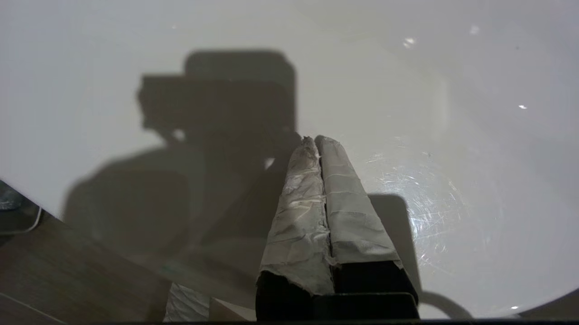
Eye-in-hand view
**Question:** Which is nearer to the camera, would you say: point (38, 312) or point (135, 312)?
**Answer:** point (38, 312)

**Question:** Can you estimate how far point (134, 298) is from point (77, 304)? Round it.
**Answer:** 13 cm

**Question:** Need depth of point (25, 244) from the camera. Round it.
**Answer:** 52 cm

**Question:** Is point (48, 282) more distant from the camera than 20 cm?
**Answer:** yes

**Question:** Judge whether point (134, 298) lies more than 30 cm away from the camera.
**Answer:** yes

**Question:** Point (88, 255) is how far from the camera? Round it.
**Answer:** 61 cm

**Question:** Find the depth of point (77, 304). Round it.
**Answer:** 50 cm

**Question:** Based on this photo, what's the distance between point (88, 255) and point (38, 312)? Round it.
**Answer:** 17 cm

